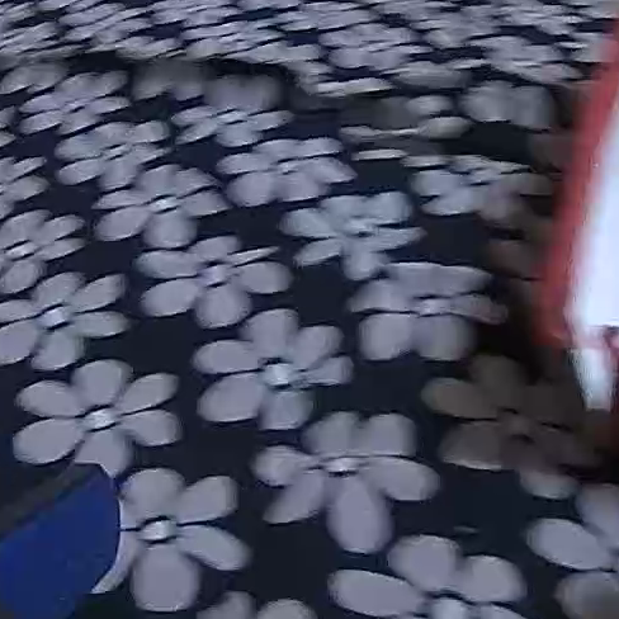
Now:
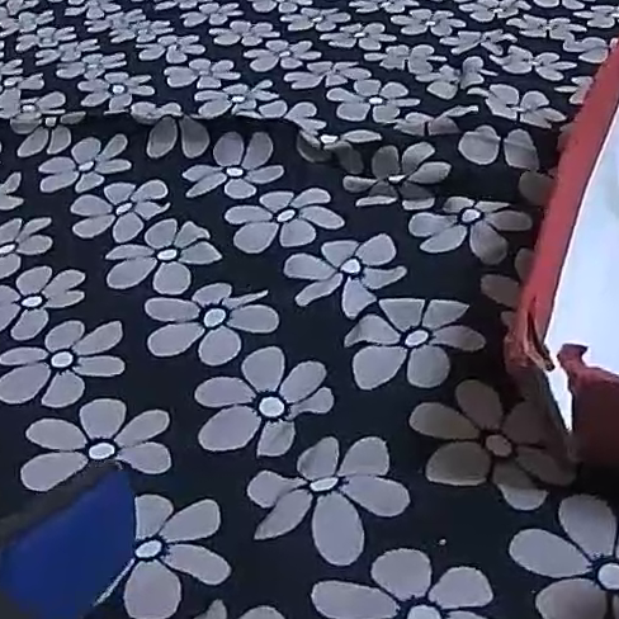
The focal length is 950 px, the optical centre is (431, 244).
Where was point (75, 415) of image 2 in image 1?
[70, 378]
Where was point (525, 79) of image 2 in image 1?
[530, 32]
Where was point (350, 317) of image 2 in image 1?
[358, 281]
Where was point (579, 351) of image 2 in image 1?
[615, 333]
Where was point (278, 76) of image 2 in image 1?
[274, 16]
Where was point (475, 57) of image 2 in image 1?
[477, 6]
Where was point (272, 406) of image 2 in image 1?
[278, 374]
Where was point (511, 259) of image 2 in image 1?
[527, 225]
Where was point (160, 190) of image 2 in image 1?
[154, 133]
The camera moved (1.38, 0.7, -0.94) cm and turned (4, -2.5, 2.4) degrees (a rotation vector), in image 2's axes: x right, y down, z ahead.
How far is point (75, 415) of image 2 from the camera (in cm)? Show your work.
Match in image 1: (70, 378)
Lens distortion: too large to triangulate
Depth by eye ≈ 21.3 cm
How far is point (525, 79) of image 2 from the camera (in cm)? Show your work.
Match in image 1: (530, 32)
Lens distortion: small
Corrected for the turn = (530, 32) rotated by (-4, 2.5, -2.4) degrees = (563, 95)
Parallax in x = 563 − 525 = 38 px
Pixels from centre = 563 − 431 = 132 px
Depth = (focal length × move right − pixels from centre × move ahead) / parallax = (950 × 1.38 − 132 × (-0.94)) / 38 = (1311 − (-124.08)) / 38 = 1435.08 / 38 = 37.8 cm
